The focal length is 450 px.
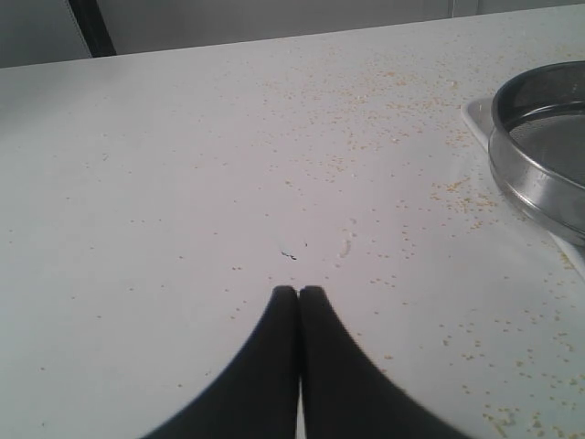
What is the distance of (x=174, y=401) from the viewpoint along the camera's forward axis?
0.261 m

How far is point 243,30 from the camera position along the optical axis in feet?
4.021

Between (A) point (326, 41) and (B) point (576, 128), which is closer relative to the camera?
(B) point (576, 128)

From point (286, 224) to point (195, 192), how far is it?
10.2 cm

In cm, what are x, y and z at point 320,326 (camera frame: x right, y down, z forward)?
(0.6, 2.6, 9.3)

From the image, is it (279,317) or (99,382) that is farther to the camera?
(99,382)

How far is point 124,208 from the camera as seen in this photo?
1.343 ft

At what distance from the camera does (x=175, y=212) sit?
39.7 centimetres

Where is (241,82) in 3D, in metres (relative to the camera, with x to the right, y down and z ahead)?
(-0.064, -0.152, 0.587)

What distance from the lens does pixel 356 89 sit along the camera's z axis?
0.537 metres

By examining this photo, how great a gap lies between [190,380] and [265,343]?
0.208 meters

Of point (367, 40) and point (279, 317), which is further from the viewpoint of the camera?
point (367, 40)

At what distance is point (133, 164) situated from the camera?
466 mm

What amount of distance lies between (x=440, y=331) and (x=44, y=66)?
0.705m

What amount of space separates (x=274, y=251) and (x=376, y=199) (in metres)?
0.099

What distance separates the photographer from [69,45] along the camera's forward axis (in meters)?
1.319

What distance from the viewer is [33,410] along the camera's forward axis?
0.873 ft

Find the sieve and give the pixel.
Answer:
[548, 155]
